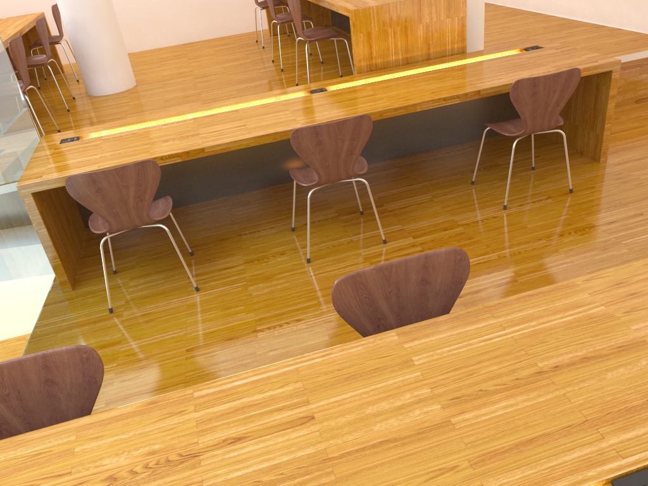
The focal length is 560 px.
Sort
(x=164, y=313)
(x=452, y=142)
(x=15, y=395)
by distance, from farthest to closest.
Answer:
(x=452, y=142) → (x=164, y=313) → (x=15, y=395)

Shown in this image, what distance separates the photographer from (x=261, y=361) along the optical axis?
223 centimetres

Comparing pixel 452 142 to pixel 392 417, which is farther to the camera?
pixel 452 142

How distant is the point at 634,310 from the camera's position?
1.33 metres

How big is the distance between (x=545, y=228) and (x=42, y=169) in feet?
8.18

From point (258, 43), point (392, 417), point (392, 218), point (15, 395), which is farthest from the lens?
point (258, 43)

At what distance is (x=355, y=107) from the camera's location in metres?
2.94

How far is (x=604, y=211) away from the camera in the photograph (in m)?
2.91

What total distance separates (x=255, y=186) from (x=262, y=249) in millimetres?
781

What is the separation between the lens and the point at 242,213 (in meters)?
3.39

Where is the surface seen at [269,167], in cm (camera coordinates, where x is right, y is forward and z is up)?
(-35, 361, 49)

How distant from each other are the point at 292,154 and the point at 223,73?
181cm

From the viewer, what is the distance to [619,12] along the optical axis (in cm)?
465

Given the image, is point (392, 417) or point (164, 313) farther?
point (164, 313)

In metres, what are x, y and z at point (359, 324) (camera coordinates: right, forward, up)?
(0.09, 1.50, -0.22)

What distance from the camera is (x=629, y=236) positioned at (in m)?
2.68

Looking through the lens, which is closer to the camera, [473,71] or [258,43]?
[473,71]

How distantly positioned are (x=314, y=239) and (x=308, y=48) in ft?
10.2

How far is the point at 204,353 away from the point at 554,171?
233cm

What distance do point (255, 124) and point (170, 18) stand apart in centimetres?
426

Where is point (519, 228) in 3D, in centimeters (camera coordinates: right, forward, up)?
(100, 287, 8)

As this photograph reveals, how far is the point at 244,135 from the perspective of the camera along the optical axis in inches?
109

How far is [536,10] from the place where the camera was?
5.68m
